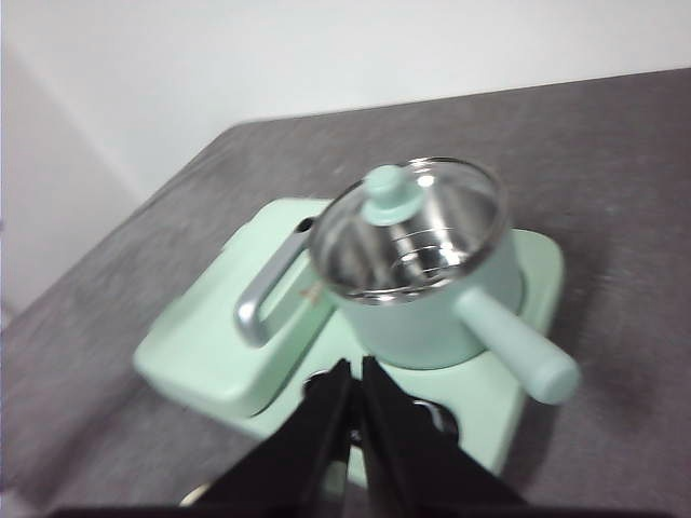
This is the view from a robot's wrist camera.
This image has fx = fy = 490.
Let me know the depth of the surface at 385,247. Somewhere near 0.395m.
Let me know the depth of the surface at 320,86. Somewhere near 0.929m.
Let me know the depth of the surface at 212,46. Somewhere near 0.989m.
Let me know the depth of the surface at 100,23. Somewhere near 1.090m.
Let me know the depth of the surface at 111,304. Somewhere near 0.730m.
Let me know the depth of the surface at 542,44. Somewhere near 0.685m.
